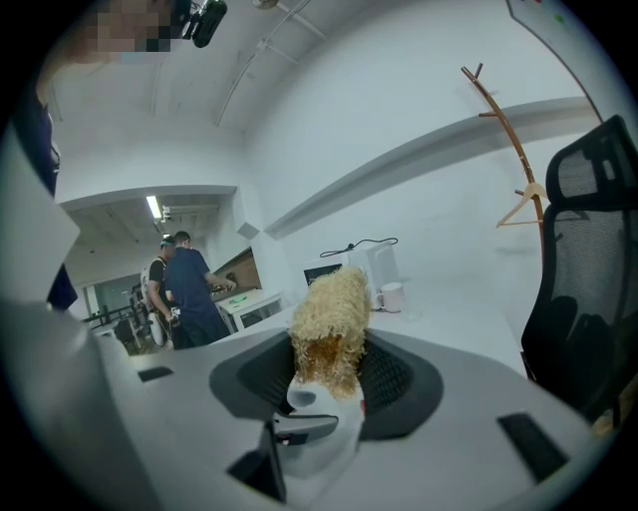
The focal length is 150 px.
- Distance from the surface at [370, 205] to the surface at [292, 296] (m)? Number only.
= 1.375
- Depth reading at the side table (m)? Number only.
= 1.351
